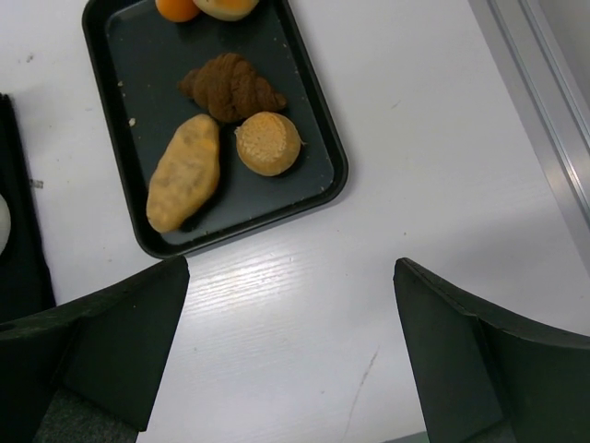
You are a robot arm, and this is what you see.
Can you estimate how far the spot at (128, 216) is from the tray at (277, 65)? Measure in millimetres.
244 millimetres
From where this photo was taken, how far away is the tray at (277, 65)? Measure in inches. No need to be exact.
16 inches
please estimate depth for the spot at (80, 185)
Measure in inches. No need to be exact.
17 inches
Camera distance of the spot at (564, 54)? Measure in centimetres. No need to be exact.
39 centimetres
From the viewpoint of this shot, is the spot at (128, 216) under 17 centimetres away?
no
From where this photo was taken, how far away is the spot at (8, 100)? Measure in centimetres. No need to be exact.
46 centimetres
